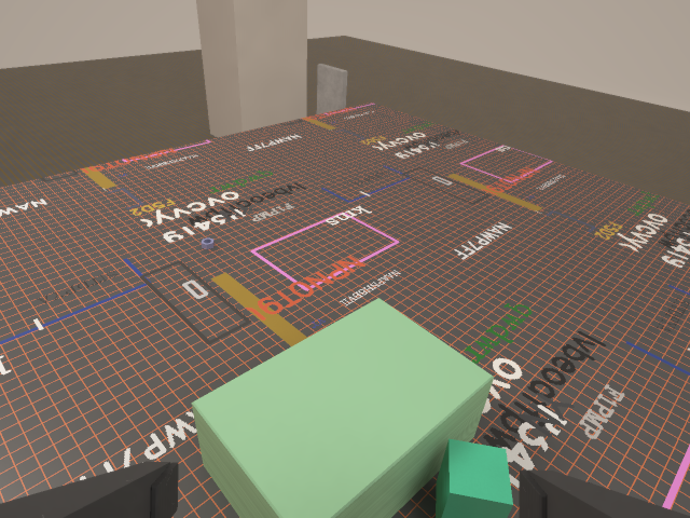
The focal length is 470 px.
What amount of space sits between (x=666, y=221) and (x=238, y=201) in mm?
434

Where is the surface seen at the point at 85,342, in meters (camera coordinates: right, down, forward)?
(-0.162, 0.052, 0.293)

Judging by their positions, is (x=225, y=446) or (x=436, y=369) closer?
(x=225, y=446)

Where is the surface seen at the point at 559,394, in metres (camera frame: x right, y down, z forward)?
(0.128, 0.081, 0.279)

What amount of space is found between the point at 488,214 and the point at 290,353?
308 millimetres

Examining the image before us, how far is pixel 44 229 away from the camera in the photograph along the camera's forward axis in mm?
400

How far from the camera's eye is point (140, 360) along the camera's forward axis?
0.929ft

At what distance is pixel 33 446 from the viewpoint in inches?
9.17

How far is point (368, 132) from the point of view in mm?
657

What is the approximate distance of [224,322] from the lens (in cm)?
31.6

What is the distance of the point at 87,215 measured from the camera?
0.424 metres

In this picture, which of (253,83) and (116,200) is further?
(253,83)

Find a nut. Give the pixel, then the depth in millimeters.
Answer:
(207, 243), 386 millimeters

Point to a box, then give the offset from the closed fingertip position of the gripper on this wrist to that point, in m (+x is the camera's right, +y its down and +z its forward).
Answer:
(341,420), offset (-0.002, 0.004, 0.069)

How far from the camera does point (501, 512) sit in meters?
0.189

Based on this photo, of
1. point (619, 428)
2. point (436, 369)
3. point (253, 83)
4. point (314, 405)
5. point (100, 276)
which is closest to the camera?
point (314, 405)

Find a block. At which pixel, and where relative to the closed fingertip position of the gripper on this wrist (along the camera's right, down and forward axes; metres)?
(473,482), offset (0.052, 0.028, 0.062)

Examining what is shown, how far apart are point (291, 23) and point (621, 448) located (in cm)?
251.7

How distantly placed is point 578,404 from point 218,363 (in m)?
0.215

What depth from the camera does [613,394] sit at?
0.282 m
